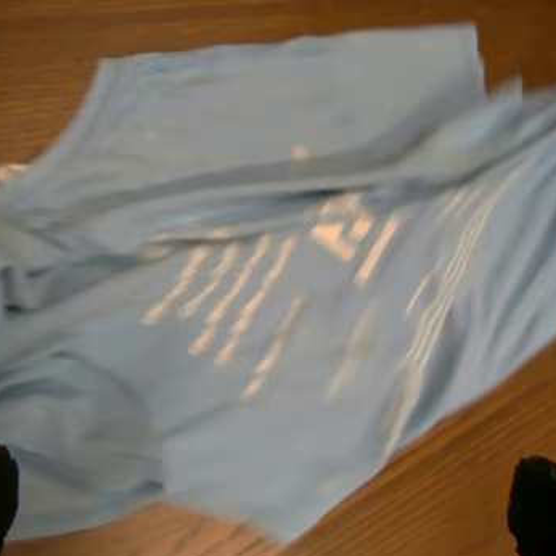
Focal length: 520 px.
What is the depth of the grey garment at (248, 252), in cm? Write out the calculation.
Physical size ≈ 36.5 cm
Edge pixels: (247, 521), (250, 47)
Size in pixels = sqrt((250 - 247)^2 + (521 - 47)^2) = 474 px
Distance = focal length * physical size / size in pixels = 520 * 36.5 / 474 = 40.0 cm
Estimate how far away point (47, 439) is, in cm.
34.2
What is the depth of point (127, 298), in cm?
36.6
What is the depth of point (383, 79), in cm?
45.4
